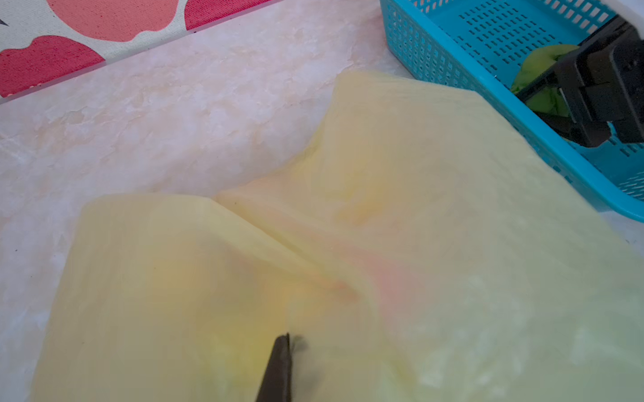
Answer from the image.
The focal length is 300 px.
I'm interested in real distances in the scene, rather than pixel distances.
How far is the point at 12,103 away from the point at 587,59? Tell me briefly.
Answer: approx 28.0 in
What's the distance from my viewpoint to the point at 57,47? Tell me briefly.
Answer: Depth: 17.0 in.
Now determine: the point at 587,59 or the point at 278,127, which is farther from the camera? Tell me briefly.
Answer: Looks like the point at 278,127.
How far away does the point at 12,103 sit from the point where this was shot? Answer in a sentence.
Answer: Its depth is about 16.7 in.
Say how much deeper the point at 35,114 sits than the point at 634,157. Answer in a sentence.
Answer: I'd say 2.7 in.
Where along the depth axis is the point at 267,23, counting from the camera? Tell me briefly.
Answer: Somewhere near 18.0 in.
